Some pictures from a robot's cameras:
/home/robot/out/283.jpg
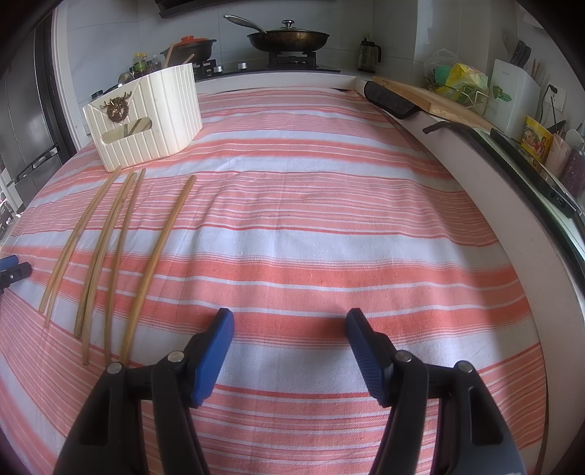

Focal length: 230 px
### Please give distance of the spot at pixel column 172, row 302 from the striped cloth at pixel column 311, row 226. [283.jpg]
Approximately 4.4 inches.

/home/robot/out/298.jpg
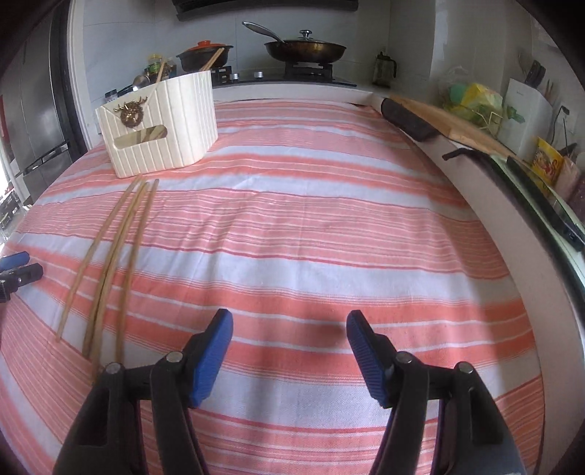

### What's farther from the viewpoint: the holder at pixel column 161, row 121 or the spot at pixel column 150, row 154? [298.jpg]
The spot at pixel column 150, row 154 is more distant.

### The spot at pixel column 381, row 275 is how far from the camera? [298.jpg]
5.9 inches from the camera.

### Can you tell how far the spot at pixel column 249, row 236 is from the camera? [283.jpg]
Looks like 6.3 inches.

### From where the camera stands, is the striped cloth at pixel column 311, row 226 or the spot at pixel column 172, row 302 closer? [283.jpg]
The spot at pixel column 172, row 302 is closest.

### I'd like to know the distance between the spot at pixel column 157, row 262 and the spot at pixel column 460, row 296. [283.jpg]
About 8.7 inches, straight-line.

